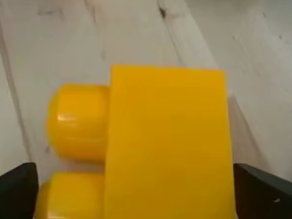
1. Distance of the yellow plastic building brick located at 161,173 from the lens?
9.5 centimeters.
2. quick check: the point at 178,136 or the point at 8,212 closer to cam?
The point at 8,212.
3. distance from the point at 8,212 to the yellow plastic building brick located at 161,173?
4.4 centimeters.
